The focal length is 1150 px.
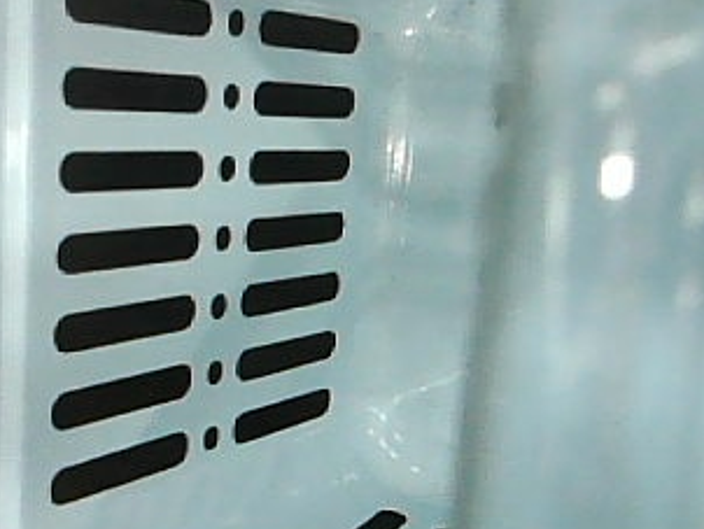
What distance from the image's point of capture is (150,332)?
25.6cm

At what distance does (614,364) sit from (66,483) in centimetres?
19.4

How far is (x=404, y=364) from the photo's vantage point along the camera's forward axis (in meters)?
0.330

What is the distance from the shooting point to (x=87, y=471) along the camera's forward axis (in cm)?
24.4

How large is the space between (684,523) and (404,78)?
0.878ft

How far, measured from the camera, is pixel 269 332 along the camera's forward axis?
0.294 meters

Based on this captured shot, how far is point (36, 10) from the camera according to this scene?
0.216m

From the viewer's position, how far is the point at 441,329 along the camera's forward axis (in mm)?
325

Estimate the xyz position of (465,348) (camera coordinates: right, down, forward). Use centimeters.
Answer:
(3.1, 2.3, 32.3)

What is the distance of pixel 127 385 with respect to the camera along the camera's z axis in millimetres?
253

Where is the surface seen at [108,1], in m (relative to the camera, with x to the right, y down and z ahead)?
(-0.049, -0.053, 0.231)

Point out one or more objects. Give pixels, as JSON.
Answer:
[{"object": "hoop handle", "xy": [663, 320]}]

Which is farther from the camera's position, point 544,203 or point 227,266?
point 227,266

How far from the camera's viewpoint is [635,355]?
6.6cm

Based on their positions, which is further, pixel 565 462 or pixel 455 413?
pixel 455 413

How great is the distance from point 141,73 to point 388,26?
9.9 cm

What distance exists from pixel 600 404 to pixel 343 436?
0.867ft

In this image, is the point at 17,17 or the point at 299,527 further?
the point at 299,527
